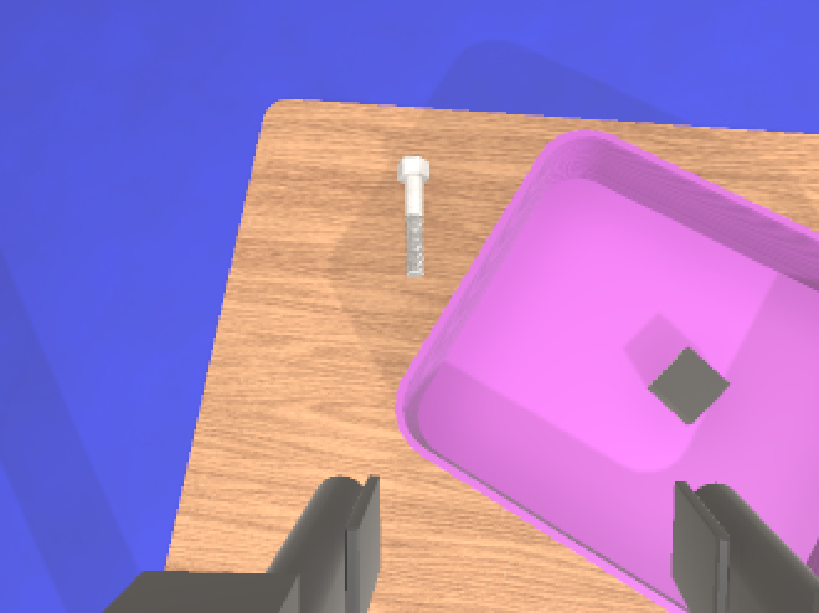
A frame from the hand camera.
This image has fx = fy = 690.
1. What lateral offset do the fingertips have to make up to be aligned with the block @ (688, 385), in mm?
Right by 108 mm
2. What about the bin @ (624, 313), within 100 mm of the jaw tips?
No
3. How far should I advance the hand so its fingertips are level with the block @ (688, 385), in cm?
24.7 cm
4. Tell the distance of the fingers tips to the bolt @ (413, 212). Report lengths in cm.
31.1 cm
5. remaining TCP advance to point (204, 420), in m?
0.274 m
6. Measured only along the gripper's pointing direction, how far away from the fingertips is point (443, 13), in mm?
368 mm
